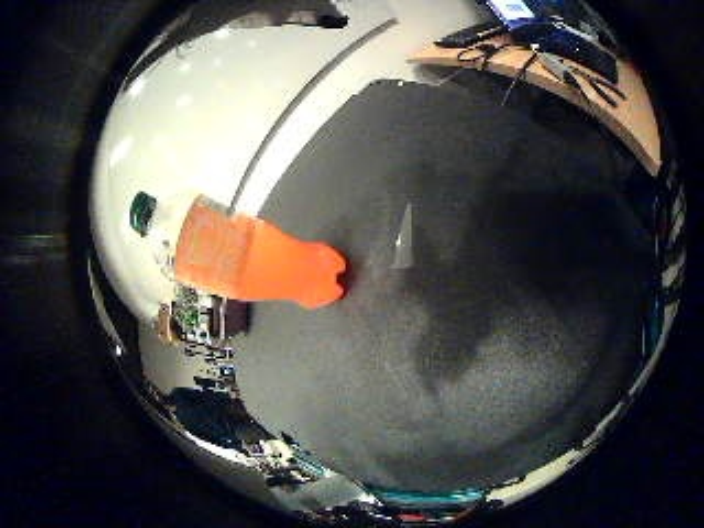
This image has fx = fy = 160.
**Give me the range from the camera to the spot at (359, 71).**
It's about 0.51 m away.

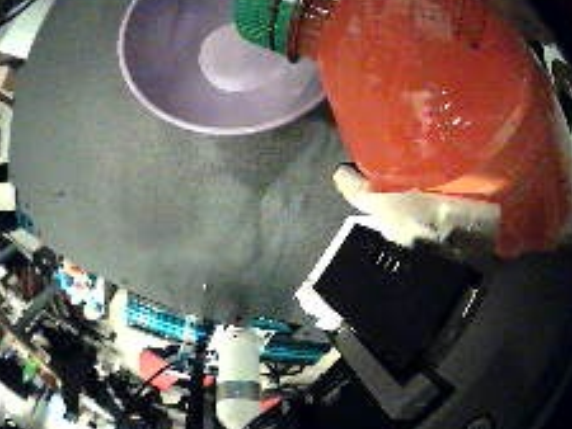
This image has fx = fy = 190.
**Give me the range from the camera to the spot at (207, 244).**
It's about 0.23 m away.

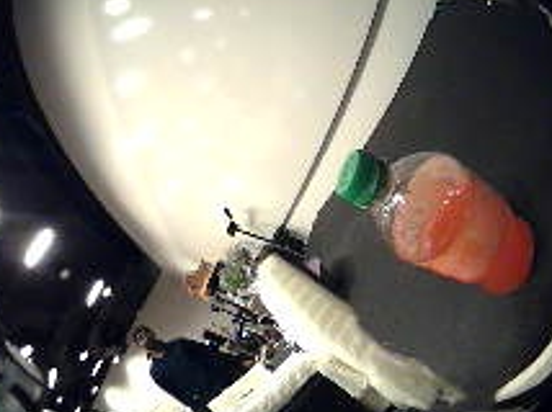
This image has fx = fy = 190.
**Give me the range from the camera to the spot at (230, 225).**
It's about 1.43 m away.

